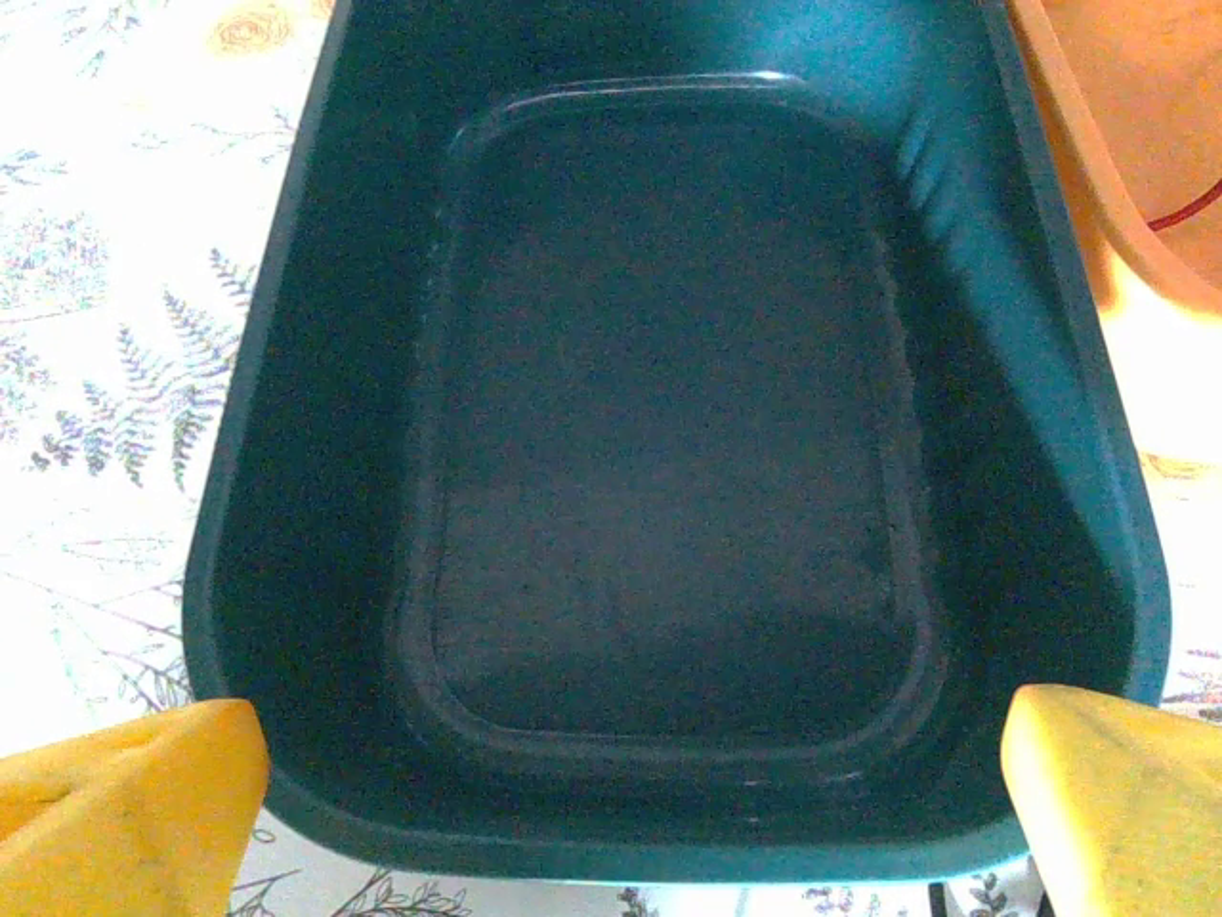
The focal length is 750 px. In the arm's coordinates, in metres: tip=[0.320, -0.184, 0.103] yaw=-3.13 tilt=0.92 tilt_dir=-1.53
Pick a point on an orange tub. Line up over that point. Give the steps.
Orange tub: at (1127, 71)
Spot straight below the gripper: (644, 775)
Error right in the picture ~ 0.165 m
Error up in the picture ~ 0.212 m
Picture right, in the arm's axes = (cos(yaw), sin(yaw)) = (cos(-3.13), sin(-3.13)) = (-1.000, -0.012)
Picture up, in the arm's axes = (-sin(yaw), cos(yaw)) = (0.012, -1.000)
Move = error right * picture right + error up * picture up = 0.165 * (-1.000, -0.012) + 0.212 * (0.012, -1.000) = (-0.162, -0.214) m
Goal = tip + move = (0.320, -0.184) + (-0.162, -0.214) = (0.158, -0.398) m
Length of the move = sqrt((-0.162)**2 + (-0.214)**2) = 0.268 m
Lined up already (within 0.02 m)? 0.268 >= 0.02, so no
